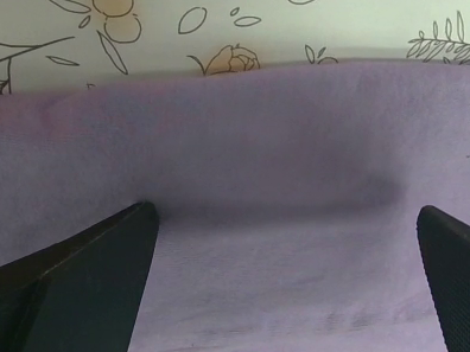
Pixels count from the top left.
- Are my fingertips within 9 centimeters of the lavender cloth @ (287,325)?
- yes
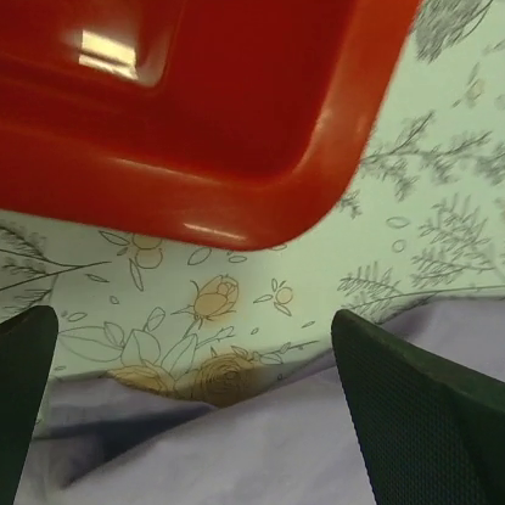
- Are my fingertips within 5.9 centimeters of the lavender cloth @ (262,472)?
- no
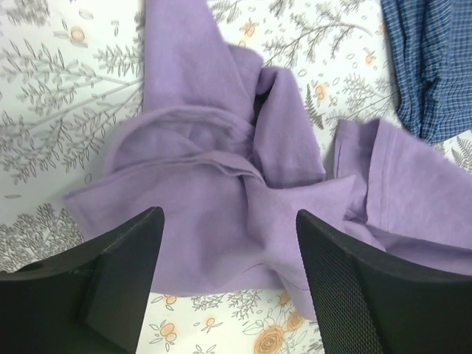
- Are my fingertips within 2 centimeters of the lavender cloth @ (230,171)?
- no
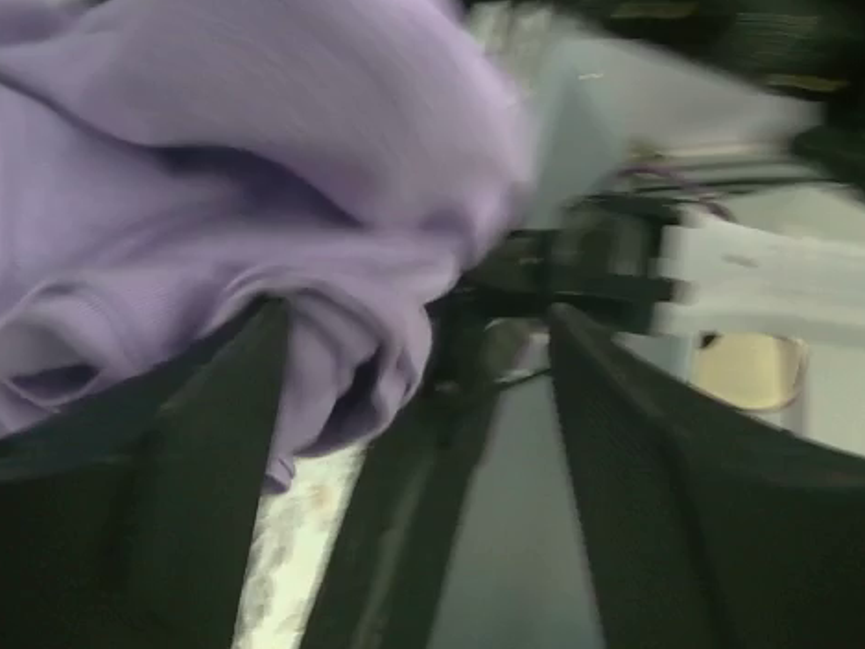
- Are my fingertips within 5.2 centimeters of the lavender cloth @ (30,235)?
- no
